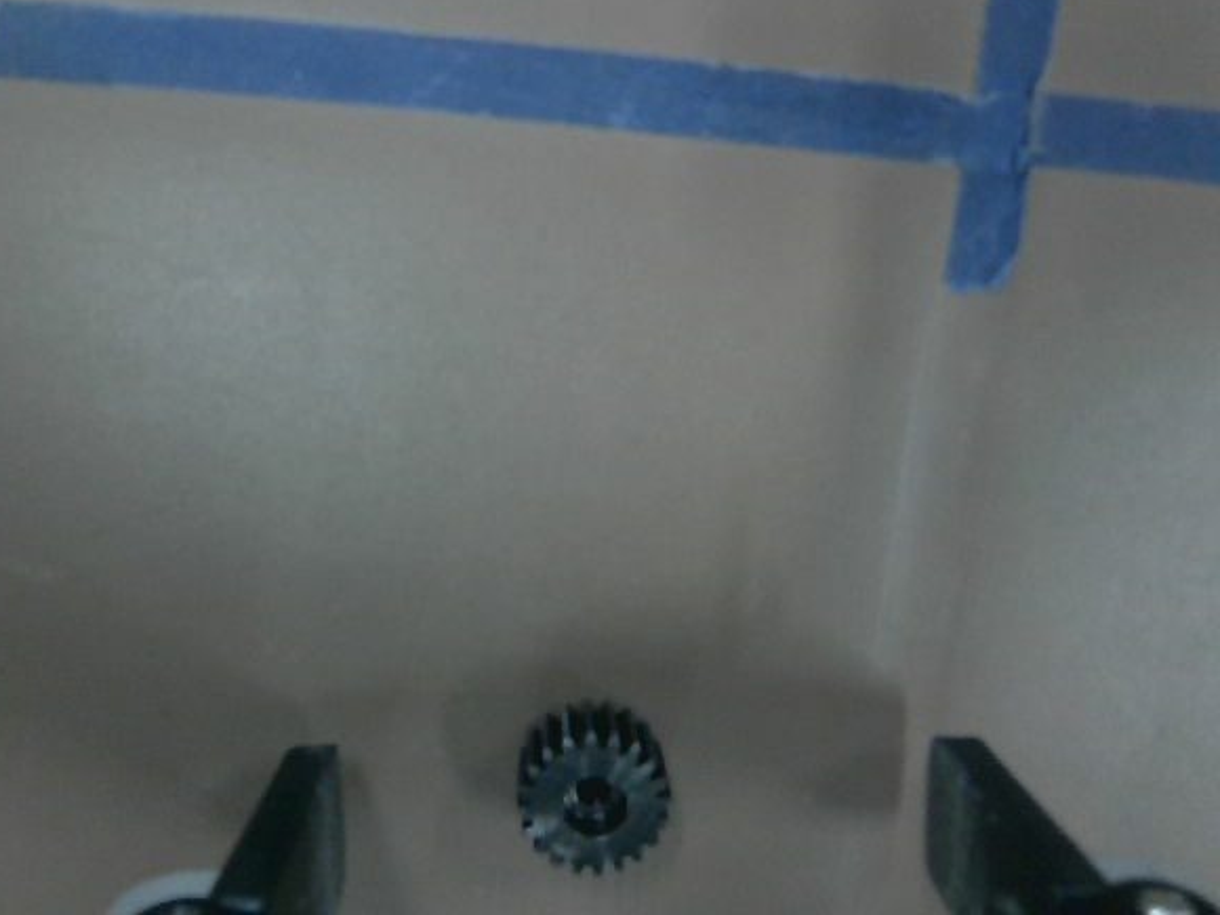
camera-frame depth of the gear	140 millimeters
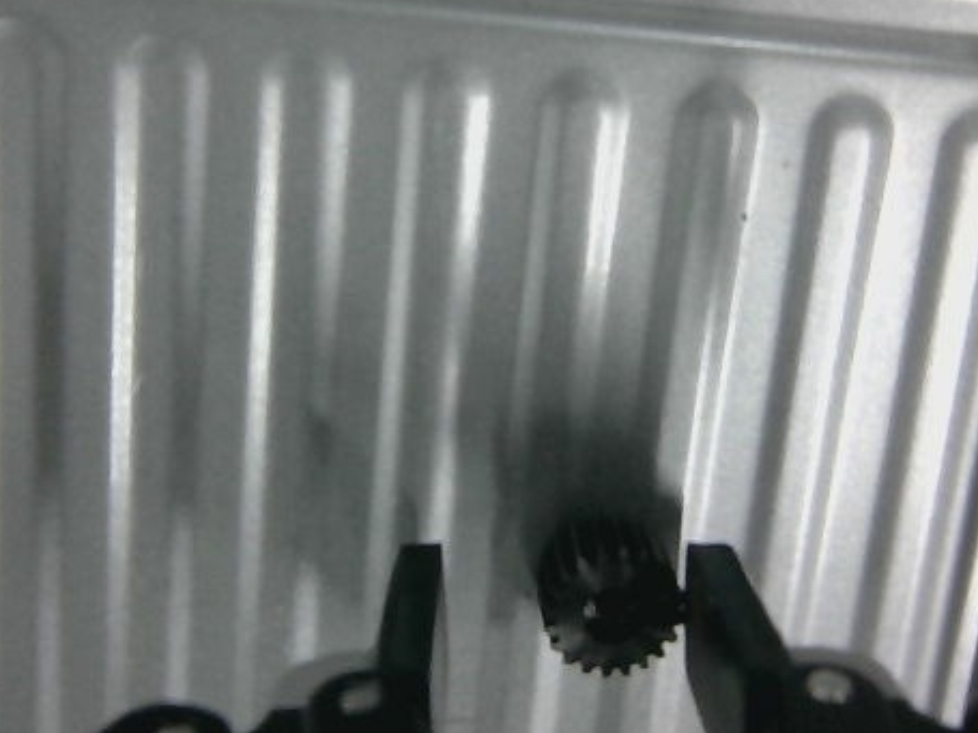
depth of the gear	147 millimeters
